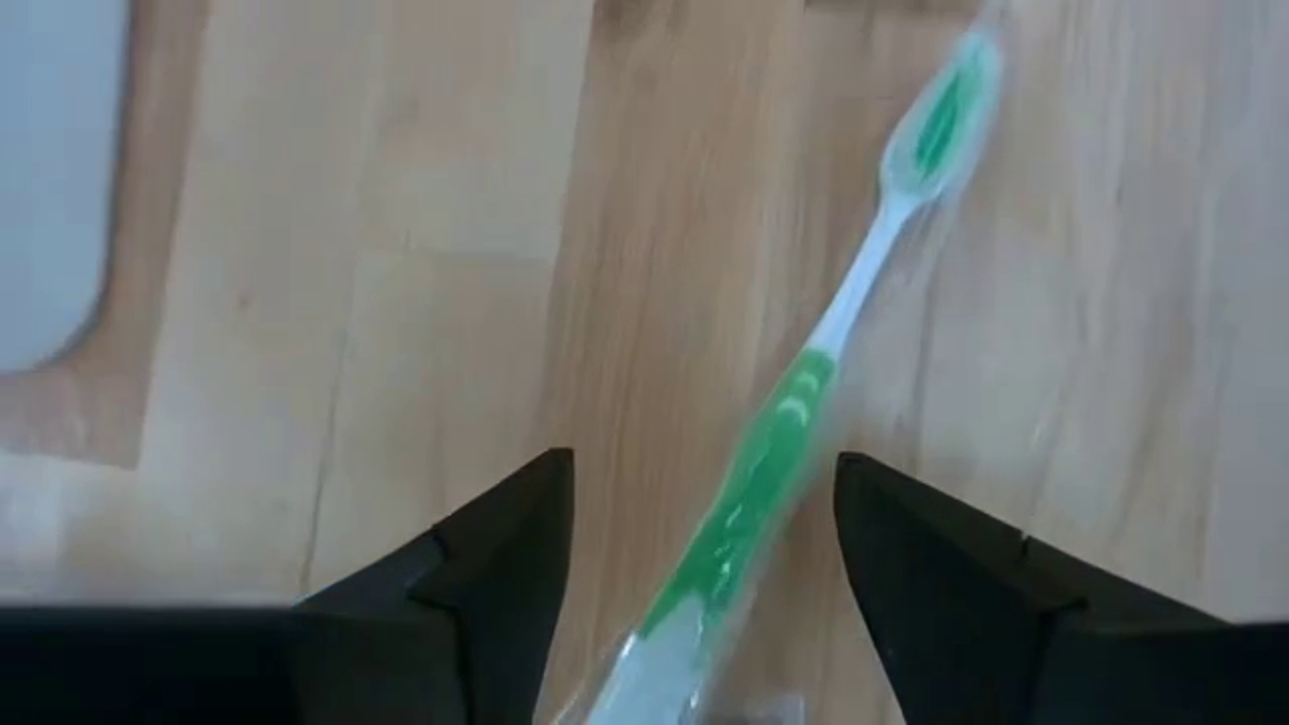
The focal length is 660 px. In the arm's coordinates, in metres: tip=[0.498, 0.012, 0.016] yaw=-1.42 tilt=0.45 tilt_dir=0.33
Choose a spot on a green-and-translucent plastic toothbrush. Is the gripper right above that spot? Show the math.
Green-and-translucent plastic toothbrush: at (766, 456)
Spot straight below the gripper: (707, 465)
Offset right in the picture ≈ 0.011 m
Offset up in the picture ≈ 0.001 m
Picture right, in the arm's axes = (cos(yaw), sin(yaw)) = (cos(-1.42), sin(-1.42)) = (0.150, -0.989)
Picture up, in the arm's axes = (-sin(yaw), cos(yaw)) = (0.989, 0.150)
Move = offset right × picture right + offset up × picture up = 0.011 × (0.150, -0.989) + 0.001 × (0.989, 0.150) = (0.003, -0.011) m
Target = tip + move = (0.498, 0.012) + (0.003, -0.011) = (0.501, 0.001) m
Length of the move = √(0.003² + (-0.011)²) = 0.011 m
Lined up (within 0.02 m)? 0.011 < 0.02, so yes
